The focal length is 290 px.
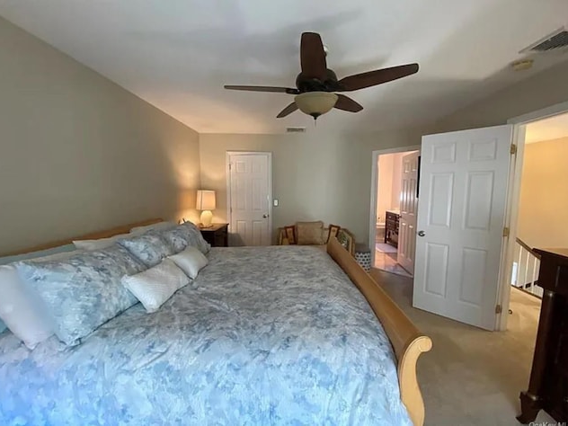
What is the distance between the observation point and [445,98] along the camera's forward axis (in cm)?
339

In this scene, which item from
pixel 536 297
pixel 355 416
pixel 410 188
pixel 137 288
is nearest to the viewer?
pixel 355 416

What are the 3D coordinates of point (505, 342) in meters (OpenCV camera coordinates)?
(2.15, 1.26, 2.82)

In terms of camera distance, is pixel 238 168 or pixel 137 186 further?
pixel 238 168

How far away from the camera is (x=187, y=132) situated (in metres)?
4.73

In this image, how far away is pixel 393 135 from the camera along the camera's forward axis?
16.1 feet

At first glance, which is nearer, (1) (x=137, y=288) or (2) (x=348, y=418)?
(2) (x=348, y=418)

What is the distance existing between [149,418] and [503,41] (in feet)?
10.8

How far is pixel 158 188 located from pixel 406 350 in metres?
3.38

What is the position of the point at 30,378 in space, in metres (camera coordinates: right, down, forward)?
(-1.14, 0.75, 1.31)

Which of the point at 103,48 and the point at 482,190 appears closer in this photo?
the point at 103,48

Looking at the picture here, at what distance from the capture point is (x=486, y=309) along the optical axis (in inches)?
121

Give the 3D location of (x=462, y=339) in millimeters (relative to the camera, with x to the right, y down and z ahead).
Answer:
(1771, 1254, 2881)

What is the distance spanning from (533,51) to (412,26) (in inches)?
43.6

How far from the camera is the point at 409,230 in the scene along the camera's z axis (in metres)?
5.22

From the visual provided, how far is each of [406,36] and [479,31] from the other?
515 mm

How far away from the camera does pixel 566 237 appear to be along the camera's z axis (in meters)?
4.74

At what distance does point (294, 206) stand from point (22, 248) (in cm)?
409

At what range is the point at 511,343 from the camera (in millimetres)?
2801

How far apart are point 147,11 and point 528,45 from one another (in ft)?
8.83

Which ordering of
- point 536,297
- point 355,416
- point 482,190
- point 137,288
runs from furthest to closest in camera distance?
point 536,297 → point 482,190 → point 137,288 → point 355,416

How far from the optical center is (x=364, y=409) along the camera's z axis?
4.10 ft

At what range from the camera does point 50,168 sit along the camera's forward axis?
83.8 inches
